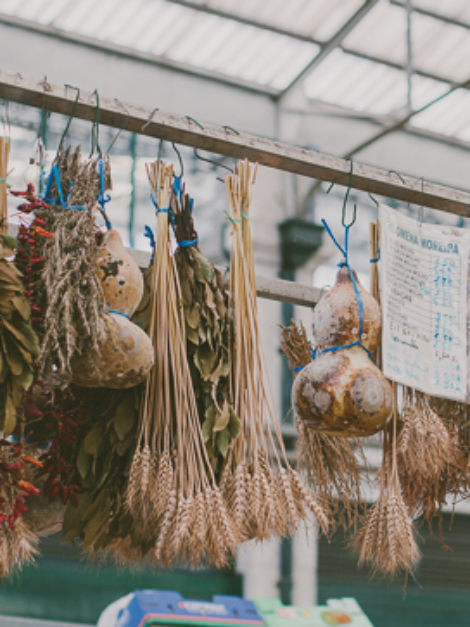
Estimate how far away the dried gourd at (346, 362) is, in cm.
254.7
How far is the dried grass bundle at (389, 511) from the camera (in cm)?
257.8
